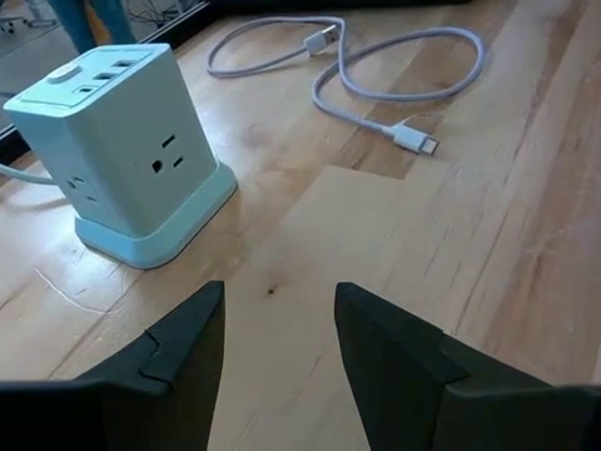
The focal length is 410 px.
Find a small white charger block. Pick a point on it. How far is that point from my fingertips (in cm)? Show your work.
Where the fingertips would meet: pixel (282, 299), depth: about 11.0 cm
Small white charger block: pixel (104, 118), depth: about 17.1 cm
Ahead = object depth - fingertip depth = 17.1 - 11.0 = 6.1 cm
Right of the fingertips: about -6.9 cm
Down from the fingertips: about -6.5 cm
Distance = sqrt(ahead^2 + right^2 + down^2) = sqrt(6.1^2 + (-6.9)^2 + (-6.5)^2) = 11.3 cm
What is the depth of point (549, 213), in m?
0.169
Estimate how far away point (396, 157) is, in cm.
22.2
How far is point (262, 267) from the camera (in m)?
0.191
